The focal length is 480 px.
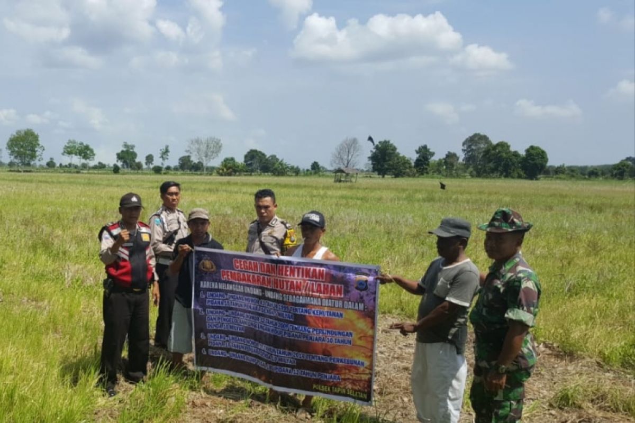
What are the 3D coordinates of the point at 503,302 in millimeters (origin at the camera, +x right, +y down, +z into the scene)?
(1249, 613, 3238)

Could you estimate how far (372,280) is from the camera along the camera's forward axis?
3.86m

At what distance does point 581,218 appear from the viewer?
21.4 meters

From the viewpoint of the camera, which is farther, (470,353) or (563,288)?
(563,288)

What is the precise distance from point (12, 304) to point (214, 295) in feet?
11.6

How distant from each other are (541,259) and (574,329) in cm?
527

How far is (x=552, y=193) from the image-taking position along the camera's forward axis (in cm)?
4272

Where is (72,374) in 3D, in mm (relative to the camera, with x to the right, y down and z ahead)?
(-2295, 1527, 4512)

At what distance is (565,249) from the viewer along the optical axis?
41.6 feet

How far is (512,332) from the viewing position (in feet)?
10.2

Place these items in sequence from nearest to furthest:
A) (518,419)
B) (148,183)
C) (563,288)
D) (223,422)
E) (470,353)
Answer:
(518,419), (223,422), (470,353), (563,288), (148,183)

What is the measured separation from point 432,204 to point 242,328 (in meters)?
24.0

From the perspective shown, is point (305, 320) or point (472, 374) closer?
point (305, 320)

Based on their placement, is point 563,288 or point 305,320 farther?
point 563,288

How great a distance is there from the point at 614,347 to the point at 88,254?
9484 millimetres

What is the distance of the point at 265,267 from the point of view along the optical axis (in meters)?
4.18

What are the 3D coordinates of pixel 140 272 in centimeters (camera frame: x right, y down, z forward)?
(-165, 57, 450)

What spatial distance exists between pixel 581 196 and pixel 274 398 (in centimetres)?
4050

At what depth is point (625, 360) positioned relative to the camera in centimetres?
573

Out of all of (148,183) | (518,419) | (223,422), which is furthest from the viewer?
(148,183)

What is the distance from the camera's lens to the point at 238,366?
4473mm

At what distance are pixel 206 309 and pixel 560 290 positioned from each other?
6520 mm

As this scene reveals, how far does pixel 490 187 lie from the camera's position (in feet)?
166
